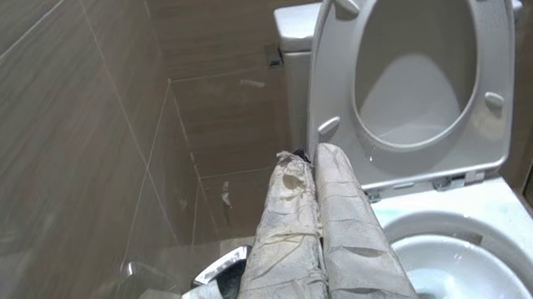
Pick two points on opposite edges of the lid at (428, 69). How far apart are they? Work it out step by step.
Real size ≈ 36.7 cm
Opposite edges: (311, 69), (513, 69)
Size in the image = 513 - 311 = 202 px
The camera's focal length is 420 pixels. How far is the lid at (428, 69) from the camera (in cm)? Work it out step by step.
Distance from the camera = focal length * real size / size in the image = 420 * 36.7 / 202 = 76.3 cm
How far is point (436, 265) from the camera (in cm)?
89.2
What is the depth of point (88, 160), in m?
0.536
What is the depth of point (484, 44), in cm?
72.2
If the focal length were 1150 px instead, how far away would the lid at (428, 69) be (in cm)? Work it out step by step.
Distance from the camera = focal length * real size / size in the image = 1150 * 36.7 / 202 = 208.9 cm
